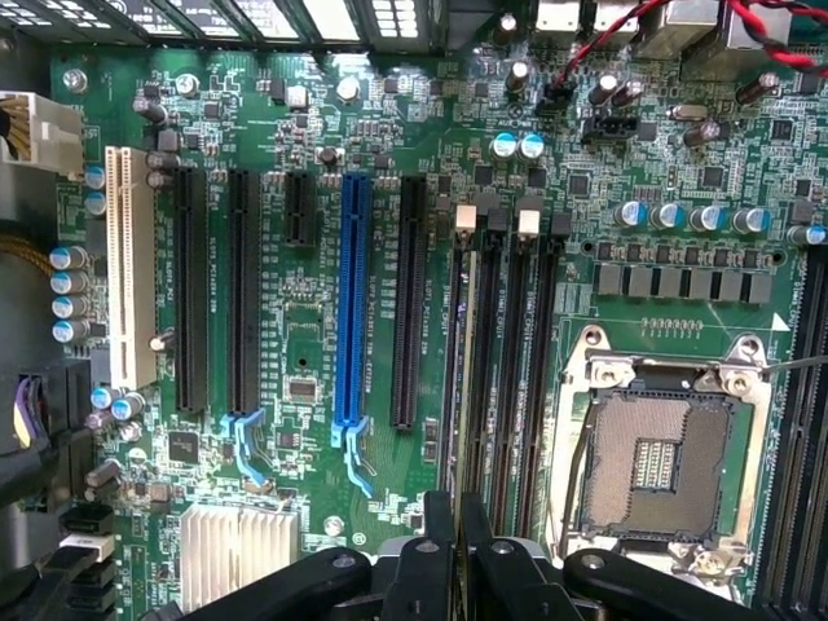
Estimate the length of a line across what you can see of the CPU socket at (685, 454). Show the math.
Actual size: about 7.8 cm
Edge pixels: (554, 439), (761, 464)
Size in the image = sqrt((761 - 554)^2 + (464 - 439)^2) = 209 px
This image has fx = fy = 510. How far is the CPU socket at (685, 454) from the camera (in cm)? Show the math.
Distance from the camera = focal length * actual size / size in the image = 510 * 7.8 / 209 = 19.0 cm
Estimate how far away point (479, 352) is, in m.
0.188
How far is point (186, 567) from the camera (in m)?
0.199
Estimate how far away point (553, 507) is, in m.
0.195
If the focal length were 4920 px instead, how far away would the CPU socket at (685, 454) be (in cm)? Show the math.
Distance from the camera = focal length * actual size / size in the image = 4920 * 7.8 / 209 = 183.6 cm
